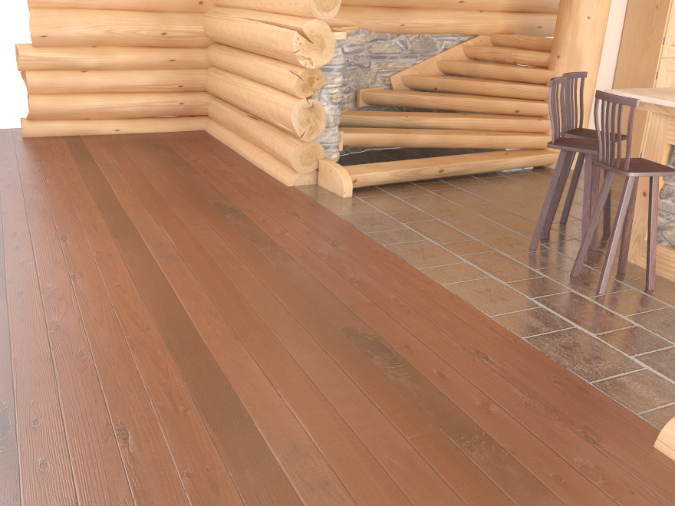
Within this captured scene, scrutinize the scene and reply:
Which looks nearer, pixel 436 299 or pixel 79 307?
pixel 79 307

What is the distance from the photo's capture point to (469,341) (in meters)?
3.94

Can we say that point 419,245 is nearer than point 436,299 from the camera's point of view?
No

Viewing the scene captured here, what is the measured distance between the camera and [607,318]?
170 inches

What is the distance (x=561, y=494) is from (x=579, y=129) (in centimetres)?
380

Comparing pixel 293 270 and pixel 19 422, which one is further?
pixel 293 270

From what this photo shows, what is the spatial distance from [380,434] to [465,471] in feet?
1.34

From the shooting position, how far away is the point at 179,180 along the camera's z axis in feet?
22.6

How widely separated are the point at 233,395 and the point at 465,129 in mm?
5513

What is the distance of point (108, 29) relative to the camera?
833 cm

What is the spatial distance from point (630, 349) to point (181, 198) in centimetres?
407

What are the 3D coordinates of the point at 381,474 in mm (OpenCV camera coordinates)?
(180, 910, 2816)

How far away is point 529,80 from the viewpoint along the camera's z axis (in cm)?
810

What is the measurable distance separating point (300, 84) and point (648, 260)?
349cm

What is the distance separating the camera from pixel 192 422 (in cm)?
308

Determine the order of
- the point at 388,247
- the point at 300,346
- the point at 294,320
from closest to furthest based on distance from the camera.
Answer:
the point at 300,346 → the point at 294,320 → the point at 388,247

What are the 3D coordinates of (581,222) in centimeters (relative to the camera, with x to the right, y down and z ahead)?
(219, -27, 617)

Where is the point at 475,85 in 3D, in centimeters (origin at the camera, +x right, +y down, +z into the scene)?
(166, -202, 818)

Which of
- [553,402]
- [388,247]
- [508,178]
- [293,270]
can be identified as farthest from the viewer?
[508,178]

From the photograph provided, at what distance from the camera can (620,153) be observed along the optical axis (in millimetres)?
4403

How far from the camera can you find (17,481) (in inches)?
105

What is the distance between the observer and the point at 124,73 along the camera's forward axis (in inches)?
343

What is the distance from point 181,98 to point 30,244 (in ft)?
14.9
